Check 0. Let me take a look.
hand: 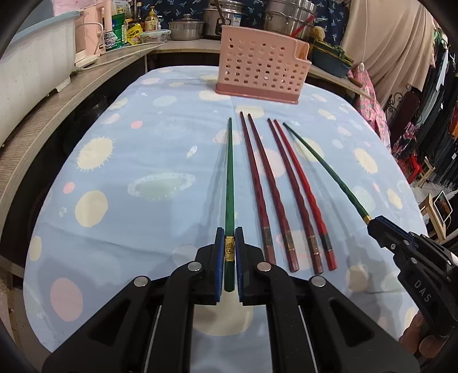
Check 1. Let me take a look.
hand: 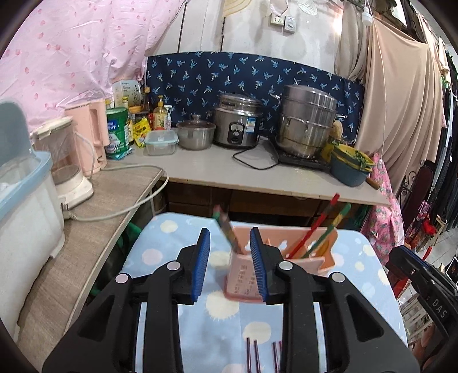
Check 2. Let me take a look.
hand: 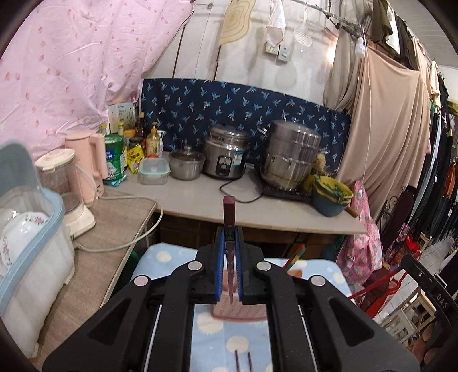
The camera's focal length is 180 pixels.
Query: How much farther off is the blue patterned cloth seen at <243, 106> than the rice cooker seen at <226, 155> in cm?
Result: 14.7 centimetres
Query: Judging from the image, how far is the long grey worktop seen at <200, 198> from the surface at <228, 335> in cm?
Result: 54.9 centimetres
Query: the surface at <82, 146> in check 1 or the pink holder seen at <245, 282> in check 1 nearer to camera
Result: The pink holder seen at <245, 282> in check 1
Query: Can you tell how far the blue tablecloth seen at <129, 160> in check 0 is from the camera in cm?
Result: 18.9 centimetres
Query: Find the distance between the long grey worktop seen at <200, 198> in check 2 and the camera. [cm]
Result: 74.3 centimetres
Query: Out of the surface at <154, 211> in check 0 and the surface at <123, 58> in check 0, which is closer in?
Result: The surface at <154, 211> in check 0
